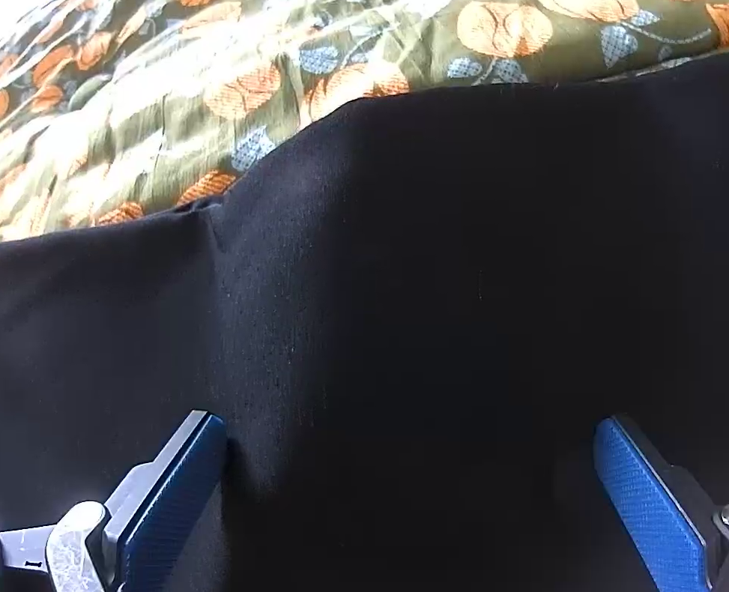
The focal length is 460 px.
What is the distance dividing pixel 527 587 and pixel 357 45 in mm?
214

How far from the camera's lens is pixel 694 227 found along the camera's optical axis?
0.370ft

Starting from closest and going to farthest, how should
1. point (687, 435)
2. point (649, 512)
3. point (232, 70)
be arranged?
point (649, 512), point (687, 435), point (232, 70)

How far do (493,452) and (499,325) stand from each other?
3.3cm

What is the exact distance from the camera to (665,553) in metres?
0.063

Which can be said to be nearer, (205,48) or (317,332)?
(317,332)

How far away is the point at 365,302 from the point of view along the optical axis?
12.3cm

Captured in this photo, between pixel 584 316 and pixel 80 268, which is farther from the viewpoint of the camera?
pixel 80 268

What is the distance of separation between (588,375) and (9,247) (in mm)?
240

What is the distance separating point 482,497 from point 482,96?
0.399ft

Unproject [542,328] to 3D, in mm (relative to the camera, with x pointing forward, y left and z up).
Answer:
(114, -46, -9)

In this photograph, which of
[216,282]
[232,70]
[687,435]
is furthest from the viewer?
[232,70]

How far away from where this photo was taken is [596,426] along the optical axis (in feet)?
0.337

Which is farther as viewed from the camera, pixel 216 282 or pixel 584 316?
pixel 216 282

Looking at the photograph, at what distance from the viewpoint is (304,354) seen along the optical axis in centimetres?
12.2

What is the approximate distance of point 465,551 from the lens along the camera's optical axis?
0.098 metres

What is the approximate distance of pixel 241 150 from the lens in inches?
6.89

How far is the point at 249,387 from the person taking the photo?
0.125 m

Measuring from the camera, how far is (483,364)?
114 mm

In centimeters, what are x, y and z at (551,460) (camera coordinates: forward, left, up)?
(10.3, -4.6, -4.1)

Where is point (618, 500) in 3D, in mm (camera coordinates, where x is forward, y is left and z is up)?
(87, -58, -48)

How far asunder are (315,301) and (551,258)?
0.067 metres

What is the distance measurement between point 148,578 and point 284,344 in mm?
72
